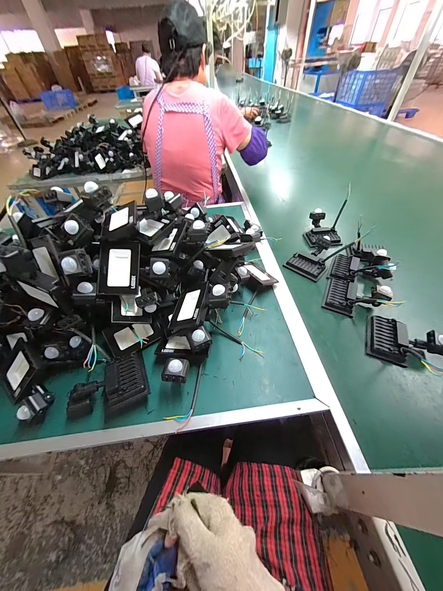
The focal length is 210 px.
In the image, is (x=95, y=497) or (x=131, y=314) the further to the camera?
(x=95, y=497)

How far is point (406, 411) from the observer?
38.1cm

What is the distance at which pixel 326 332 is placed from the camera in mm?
484

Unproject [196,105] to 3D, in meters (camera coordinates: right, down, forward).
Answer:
(-0.087, -0.664, 0.730)

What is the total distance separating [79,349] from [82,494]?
89.0 cm

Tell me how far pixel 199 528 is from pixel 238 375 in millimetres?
219

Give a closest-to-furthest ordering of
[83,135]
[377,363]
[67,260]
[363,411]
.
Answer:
1. [67,260]
2. [363,411]
3. [377,363]
4. [83,135]

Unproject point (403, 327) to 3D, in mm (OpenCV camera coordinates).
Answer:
(393, 71, 453)

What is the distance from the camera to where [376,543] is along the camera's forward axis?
0.949 ft

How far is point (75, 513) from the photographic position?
813 mm

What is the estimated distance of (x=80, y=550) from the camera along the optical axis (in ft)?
2.455

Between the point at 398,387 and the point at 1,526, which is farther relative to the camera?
the point at 1,526

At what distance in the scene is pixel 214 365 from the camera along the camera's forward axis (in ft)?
1.411

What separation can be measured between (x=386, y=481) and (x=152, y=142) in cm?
118.7

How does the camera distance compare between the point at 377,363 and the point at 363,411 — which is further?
the point at 377,363

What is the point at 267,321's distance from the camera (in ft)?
1.639

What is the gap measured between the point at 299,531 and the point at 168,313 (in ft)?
1.476

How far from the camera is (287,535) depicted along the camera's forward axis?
0.339 metres

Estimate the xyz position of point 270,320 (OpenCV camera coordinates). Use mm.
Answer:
(116, 61, 500)

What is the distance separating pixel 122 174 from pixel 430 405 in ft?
4.840

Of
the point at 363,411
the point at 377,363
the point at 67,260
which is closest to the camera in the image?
the point at 67,260

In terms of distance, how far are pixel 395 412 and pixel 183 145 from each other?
963 mm

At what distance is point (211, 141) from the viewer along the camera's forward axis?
789 millimetres
